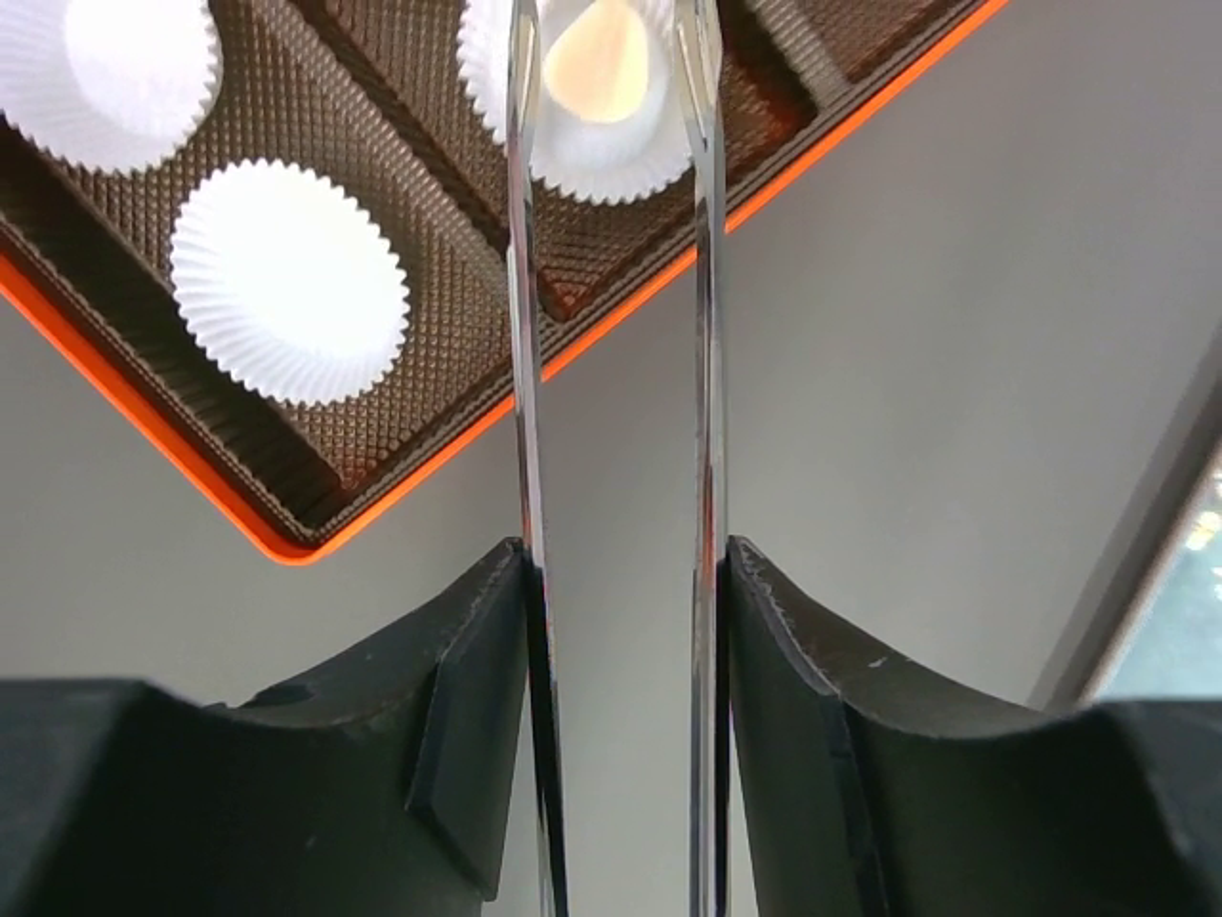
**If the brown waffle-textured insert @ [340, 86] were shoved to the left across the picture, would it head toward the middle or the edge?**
The edge

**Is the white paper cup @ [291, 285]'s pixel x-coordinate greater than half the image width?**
No

